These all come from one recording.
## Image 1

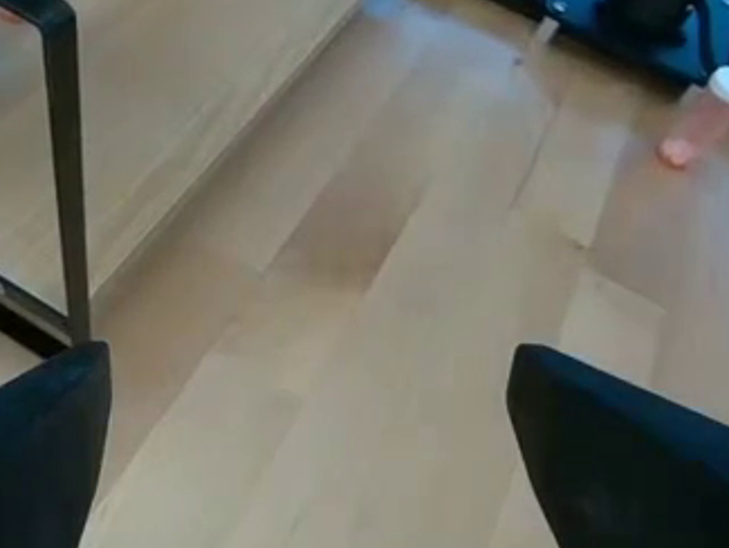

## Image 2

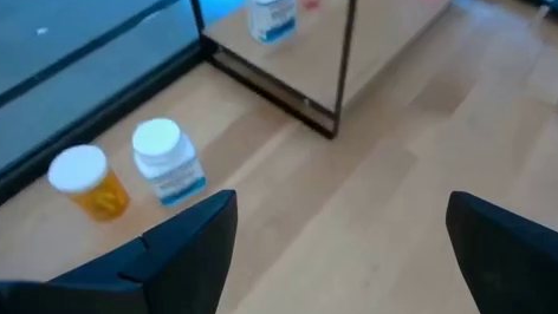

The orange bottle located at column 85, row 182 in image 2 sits 32.1 cm from the camera.
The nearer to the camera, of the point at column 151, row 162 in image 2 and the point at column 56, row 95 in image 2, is the point at column 151, row 162 in image 2.
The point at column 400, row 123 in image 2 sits 42.9 cm from the camera.
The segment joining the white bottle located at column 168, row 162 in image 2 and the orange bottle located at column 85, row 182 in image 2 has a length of 6.7 cm.
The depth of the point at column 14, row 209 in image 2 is 38.5 cm.
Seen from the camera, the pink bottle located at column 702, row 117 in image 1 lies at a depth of 46.6 cm.
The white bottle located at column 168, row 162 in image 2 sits 32.7 cm from the camera.
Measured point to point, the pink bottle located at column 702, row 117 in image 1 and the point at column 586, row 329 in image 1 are 16.8 cm apart.
